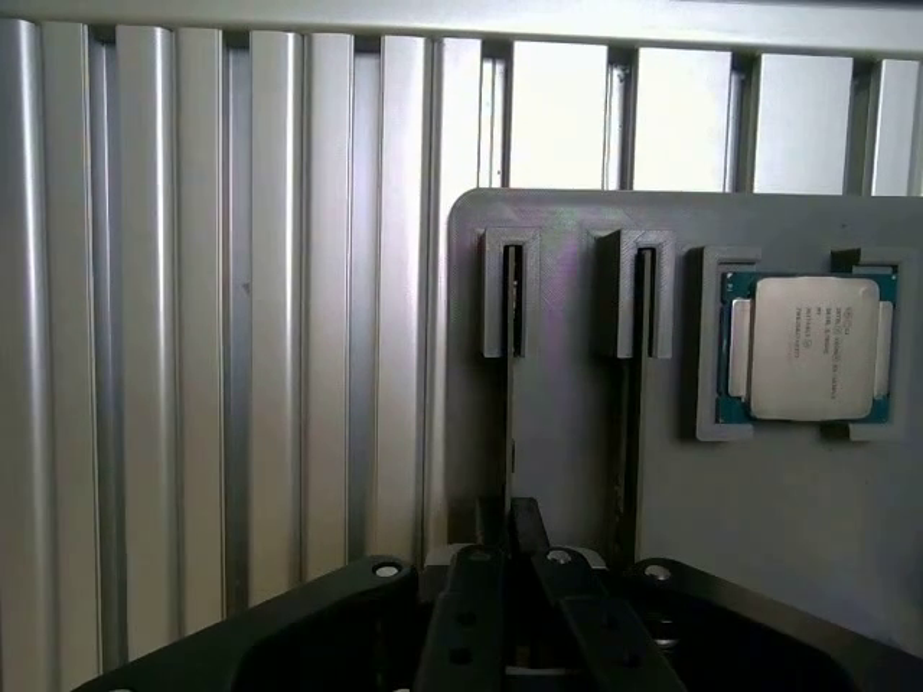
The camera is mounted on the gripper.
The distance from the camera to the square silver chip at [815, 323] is 16 cm.
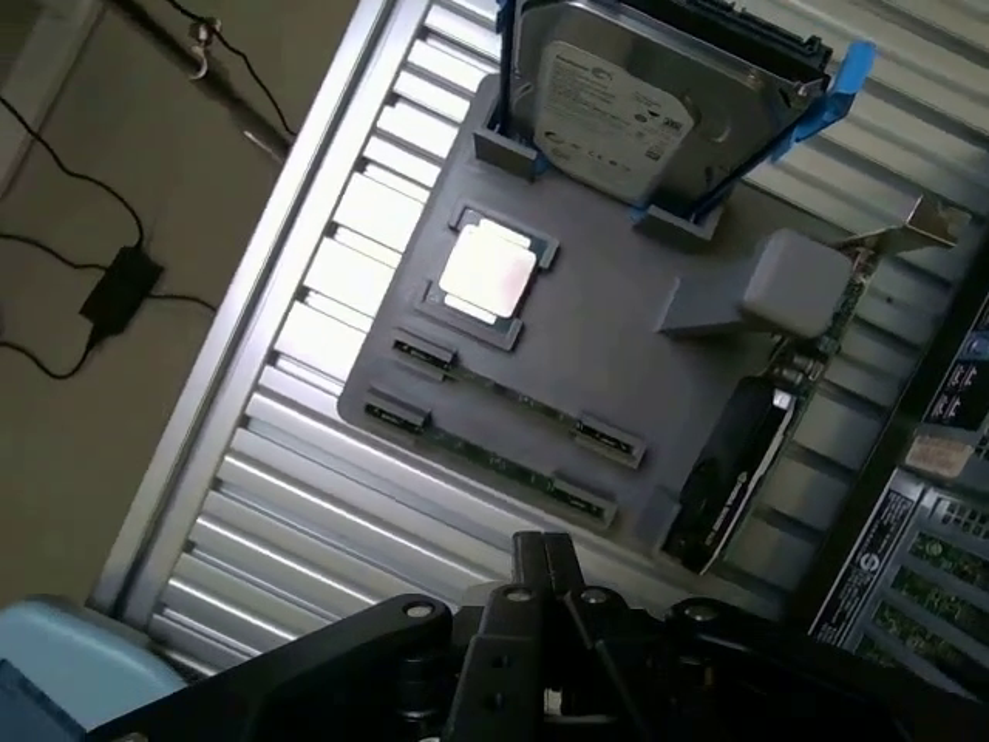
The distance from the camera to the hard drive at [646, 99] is 22 cm.
